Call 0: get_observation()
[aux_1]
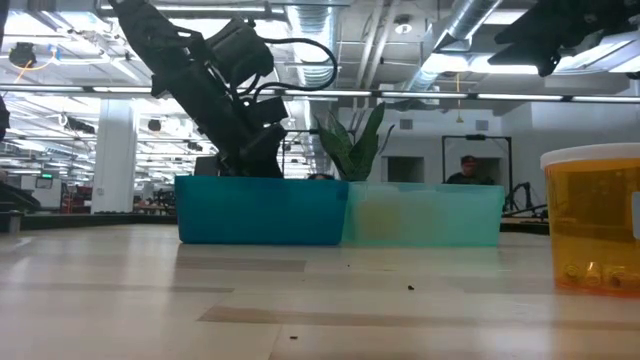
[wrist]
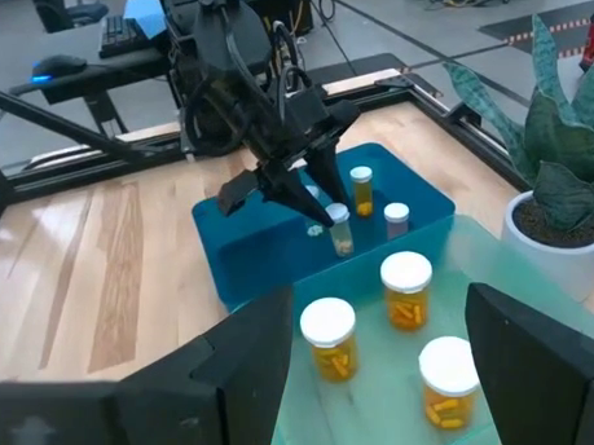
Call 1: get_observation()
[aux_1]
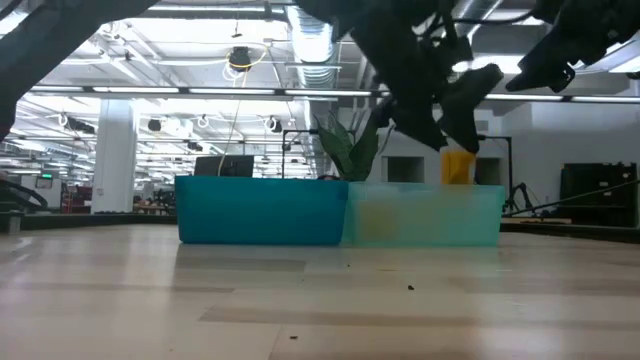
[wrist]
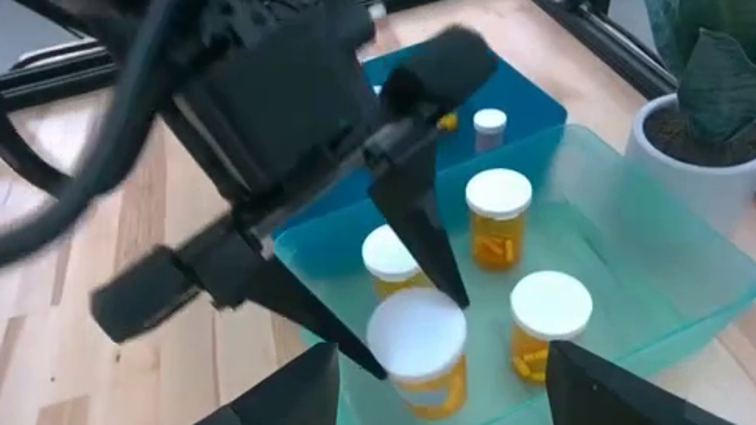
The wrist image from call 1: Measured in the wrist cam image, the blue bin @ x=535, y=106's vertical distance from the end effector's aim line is 4.3 centimeters up.
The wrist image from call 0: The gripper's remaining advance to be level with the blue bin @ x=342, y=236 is 34.0 centimeters.
